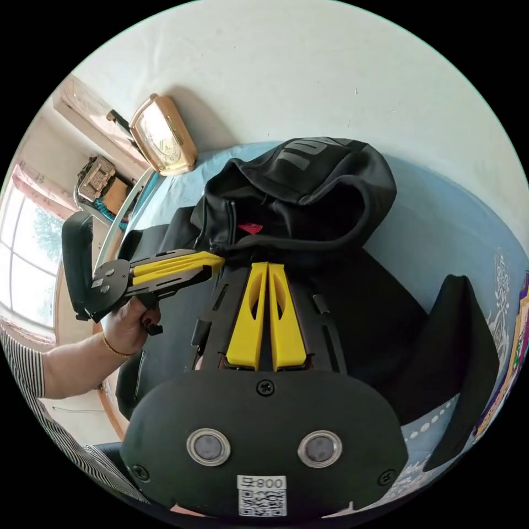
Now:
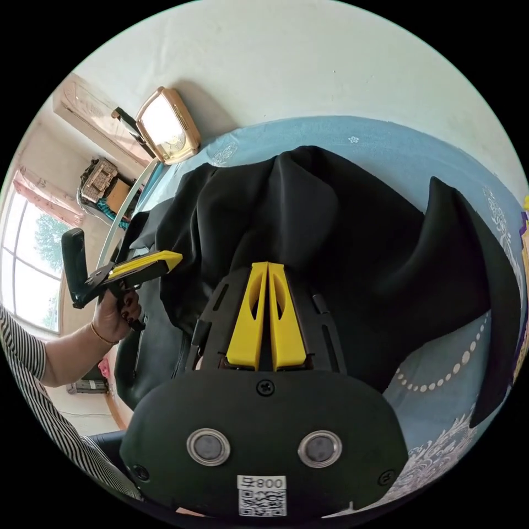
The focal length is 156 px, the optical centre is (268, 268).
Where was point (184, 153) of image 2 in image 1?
[179, 166]
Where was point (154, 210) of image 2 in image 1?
[147, 232]
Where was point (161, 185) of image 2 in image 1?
[155, 200]
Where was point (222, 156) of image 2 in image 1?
hidden
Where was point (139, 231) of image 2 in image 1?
[133, 251]
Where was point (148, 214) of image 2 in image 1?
[142, 234]
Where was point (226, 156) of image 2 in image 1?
hidden
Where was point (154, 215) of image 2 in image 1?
[147, 238]
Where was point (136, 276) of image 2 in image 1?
moved
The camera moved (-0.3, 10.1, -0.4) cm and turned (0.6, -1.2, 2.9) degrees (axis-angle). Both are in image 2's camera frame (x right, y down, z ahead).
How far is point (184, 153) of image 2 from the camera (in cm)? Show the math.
Same point in image 1: (179, 166)
Lens distortion: too large to triangulate
Estimated depth ≈ 46.2 cm
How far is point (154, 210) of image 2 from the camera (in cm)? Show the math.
Same point in image 1: (147, 232)
Lens distortion: too large to triangulate
Estimated depth ≈ 42.6 cm
